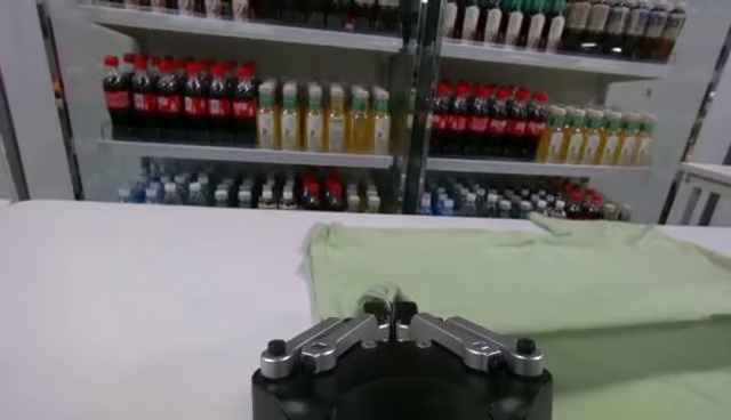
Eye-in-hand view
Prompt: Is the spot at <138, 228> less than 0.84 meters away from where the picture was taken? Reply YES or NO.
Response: YES

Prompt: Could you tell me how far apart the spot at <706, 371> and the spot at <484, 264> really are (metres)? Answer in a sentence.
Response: The distance is about 0.204 meters.

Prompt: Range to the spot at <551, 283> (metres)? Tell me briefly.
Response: Around 0.410 meters.

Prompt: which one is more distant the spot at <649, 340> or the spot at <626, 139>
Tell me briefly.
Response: The spot at <626, 139>.

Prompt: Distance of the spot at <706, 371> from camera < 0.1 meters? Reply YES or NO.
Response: NO

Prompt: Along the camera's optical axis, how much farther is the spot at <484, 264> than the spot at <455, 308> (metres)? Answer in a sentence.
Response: I'd say 0.088 meters.

